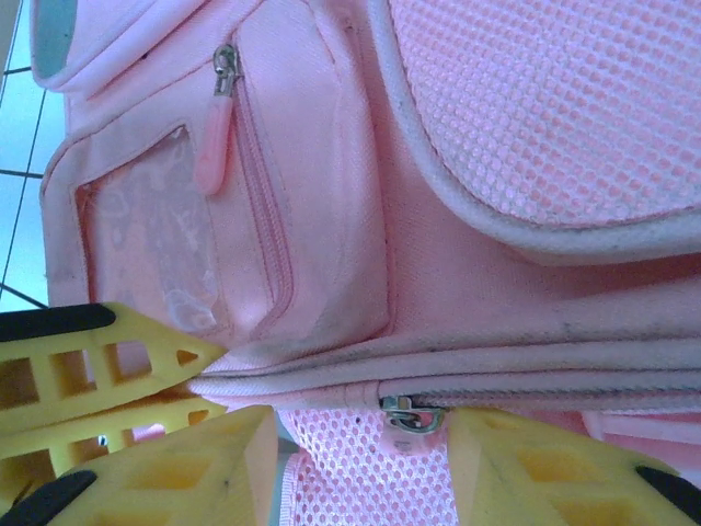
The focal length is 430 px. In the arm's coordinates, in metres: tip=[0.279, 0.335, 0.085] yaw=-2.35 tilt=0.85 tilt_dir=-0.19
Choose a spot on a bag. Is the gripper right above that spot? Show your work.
Bag: at (434, 214)
Where the gripper would land: (362, 426)
Error right in the picture ≈ 0.014 m
Error up in the picture ≈ 0.049 m
Picture right, in the arm's axes = (cos(yaw), sin(yaw)) = (cos(-2.35), sin(-2.35)) = (-0.703, -0.711)
Picture up, in the arm's axes = (-sin(yaw), cos(yaw)) = (0.711, -0.703)
Move = error right × picture right + error up × picture up = 0.014 × (-0.703, -0.711) + 0.049 × (0.711, -0.703) = (0.025, -0.044) m
Target = tip + move = (0.279, 0.335) + (0.025, -0.044) = (0.304, 0.291) m
Length of the move = √(0.025² + (-0.044)²) = 0.051 m
Lined up (within 0.02 m)? 0.051 ≥ 0.02, so no
